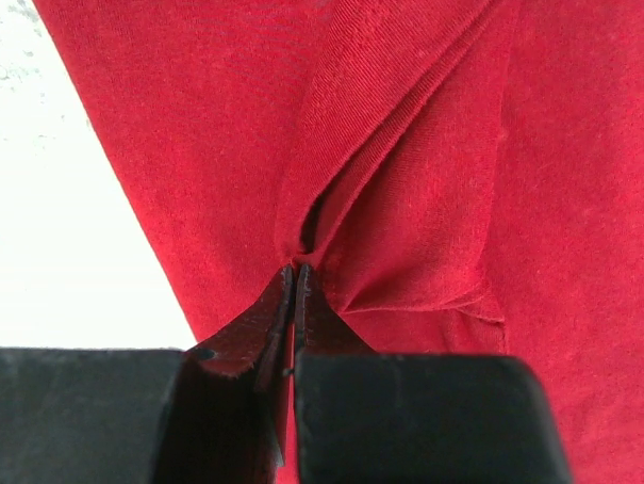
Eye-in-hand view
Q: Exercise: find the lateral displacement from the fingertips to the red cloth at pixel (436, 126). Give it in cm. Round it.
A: 4 cm to the right
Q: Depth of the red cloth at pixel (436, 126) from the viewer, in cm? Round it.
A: 12 cm
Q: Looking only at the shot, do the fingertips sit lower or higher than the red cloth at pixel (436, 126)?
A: lower
